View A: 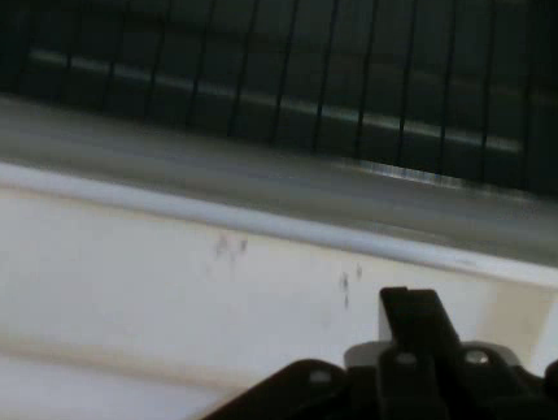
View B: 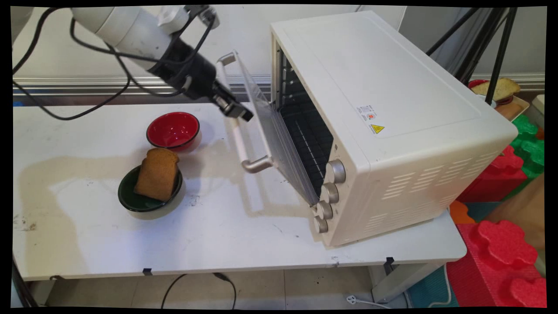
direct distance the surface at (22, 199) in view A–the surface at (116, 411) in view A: 133 millimeters
